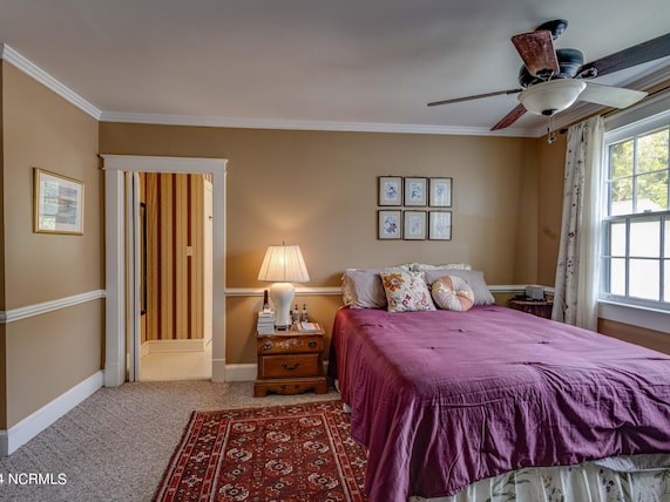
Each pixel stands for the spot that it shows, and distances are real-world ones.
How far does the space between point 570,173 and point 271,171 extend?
2.63m

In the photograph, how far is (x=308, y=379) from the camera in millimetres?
3115

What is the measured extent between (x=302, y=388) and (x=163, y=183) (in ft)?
9.80

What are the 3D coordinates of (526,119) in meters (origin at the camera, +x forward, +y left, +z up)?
(3.40, -1.78, 1.23)

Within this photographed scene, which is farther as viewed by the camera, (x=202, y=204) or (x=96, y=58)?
(x=202, y=204)

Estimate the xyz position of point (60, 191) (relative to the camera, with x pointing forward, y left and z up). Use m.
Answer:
(2.71, 2.02, 0.44)

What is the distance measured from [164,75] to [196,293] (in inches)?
107

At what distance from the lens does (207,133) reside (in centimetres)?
341

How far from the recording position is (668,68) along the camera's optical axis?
2375 mm

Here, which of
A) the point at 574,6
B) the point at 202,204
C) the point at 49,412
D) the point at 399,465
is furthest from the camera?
the point at 202,204

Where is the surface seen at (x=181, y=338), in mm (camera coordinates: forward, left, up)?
(4486, 1874, -1066)

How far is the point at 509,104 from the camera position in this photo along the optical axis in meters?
3.09

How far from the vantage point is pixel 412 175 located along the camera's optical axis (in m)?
3.63

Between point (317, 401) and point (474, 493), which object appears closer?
point (474, 493)

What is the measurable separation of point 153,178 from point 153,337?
191 cm

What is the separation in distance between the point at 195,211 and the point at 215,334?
1.80m

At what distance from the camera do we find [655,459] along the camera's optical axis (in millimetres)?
1627

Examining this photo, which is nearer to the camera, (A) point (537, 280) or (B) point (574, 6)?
(B) point (574, 6)

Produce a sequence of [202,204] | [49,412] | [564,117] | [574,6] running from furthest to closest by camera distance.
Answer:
1. [202,204]
2. [564,117]
3. [49,412]
4. [574,6]

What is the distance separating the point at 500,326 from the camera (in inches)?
95.2

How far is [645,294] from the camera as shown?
267cm

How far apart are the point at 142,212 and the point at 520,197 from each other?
4.19 metres

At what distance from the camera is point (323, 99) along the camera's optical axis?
294cm
